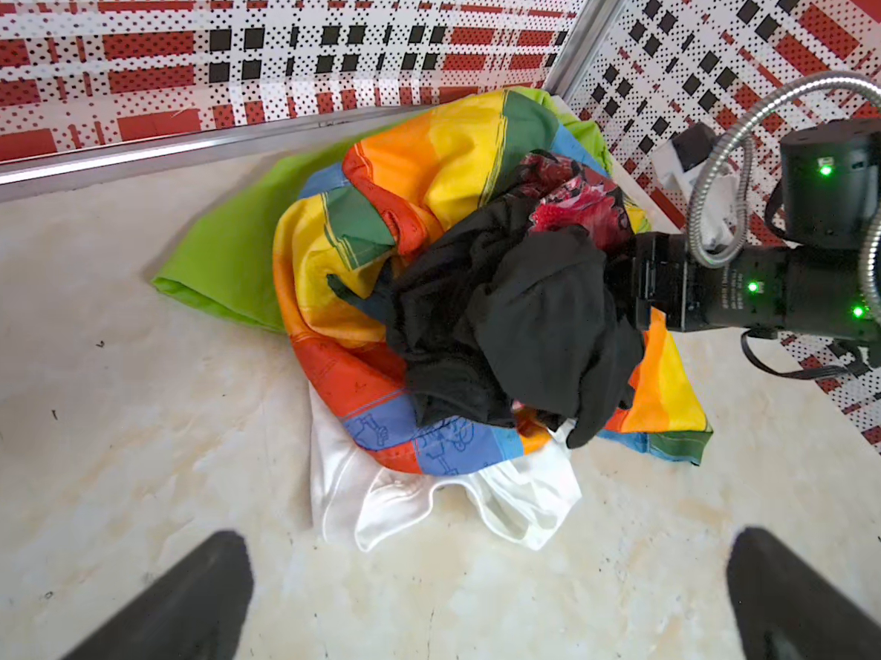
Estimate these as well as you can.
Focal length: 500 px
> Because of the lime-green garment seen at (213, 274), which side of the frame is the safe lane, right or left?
Right.
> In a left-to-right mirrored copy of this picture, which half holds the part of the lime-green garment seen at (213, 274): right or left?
Right.
